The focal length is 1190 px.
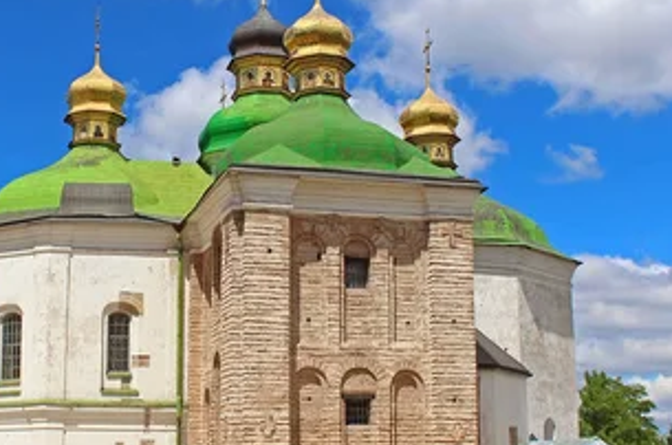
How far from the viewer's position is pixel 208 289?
88.3ft

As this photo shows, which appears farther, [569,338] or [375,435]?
[569,338]

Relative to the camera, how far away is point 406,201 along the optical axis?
24.9m

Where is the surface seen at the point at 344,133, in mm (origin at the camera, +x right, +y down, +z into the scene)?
(182, -1890, 25301)

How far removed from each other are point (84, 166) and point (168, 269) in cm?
385

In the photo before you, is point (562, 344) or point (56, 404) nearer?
point (56, 404)

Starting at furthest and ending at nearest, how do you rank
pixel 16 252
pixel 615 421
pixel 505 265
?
pixel 615 421
pixel 505 265
pixel 16 252

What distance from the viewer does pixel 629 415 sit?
48480 millimetres

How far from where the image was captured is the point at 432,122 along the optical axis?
122ft

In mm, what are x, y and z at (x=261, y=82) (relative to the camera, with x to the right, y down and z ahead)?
(-2270, -4255, 36060)

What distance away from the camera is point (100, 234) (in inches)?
1096

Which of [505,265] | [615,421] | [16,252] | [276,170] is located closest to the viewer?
[276,170]

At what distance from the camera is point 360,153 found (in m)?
25.2

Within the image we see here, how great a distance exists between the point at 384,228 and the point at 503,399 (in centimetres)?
647

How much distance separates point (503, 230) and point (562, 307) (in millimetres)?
3183

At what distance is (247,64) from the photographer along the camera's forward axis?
119ft

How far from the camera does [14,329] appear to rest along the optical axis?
1109 inches

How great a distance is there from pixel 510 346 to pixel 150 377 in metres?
10.6

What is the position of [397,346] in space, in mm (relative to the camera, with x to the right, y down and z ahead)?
(1228, 2509, 24396)

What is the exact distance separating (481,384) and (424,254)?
15.8 feet

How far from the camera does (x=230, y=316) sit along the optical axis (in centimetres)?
2316

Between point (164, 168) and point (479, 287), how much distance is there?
9305 millimetres

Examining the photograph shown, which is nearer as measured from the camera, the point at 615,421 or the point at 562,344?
the point at 562,344
